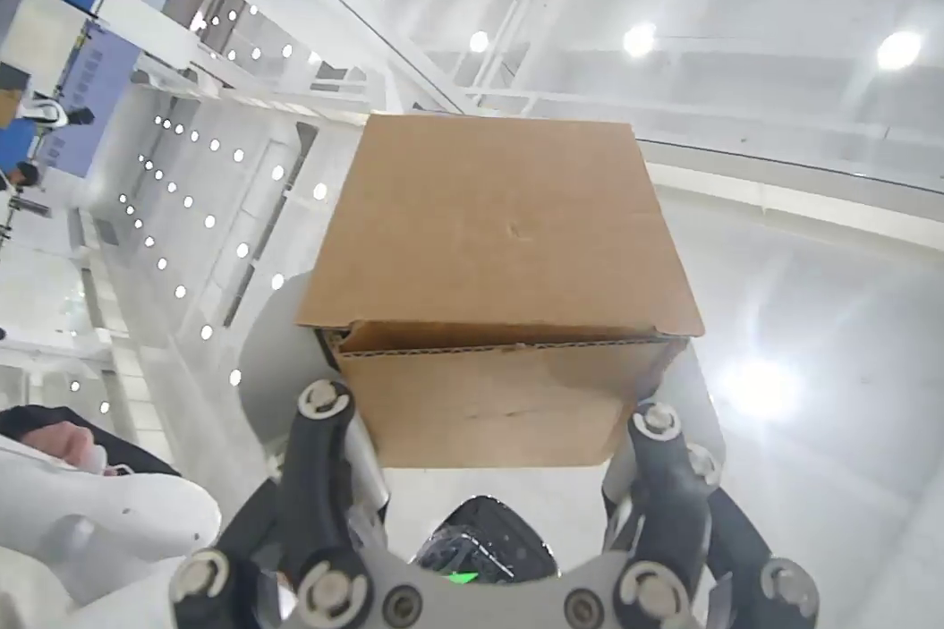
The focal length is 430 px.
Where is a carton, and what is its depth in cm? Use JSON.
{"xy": [494, 297], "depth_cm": 9.1}
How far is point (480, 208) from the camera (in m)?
0.108
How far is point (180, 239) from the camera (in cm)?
888.8
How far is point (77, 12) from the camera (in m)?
4.629
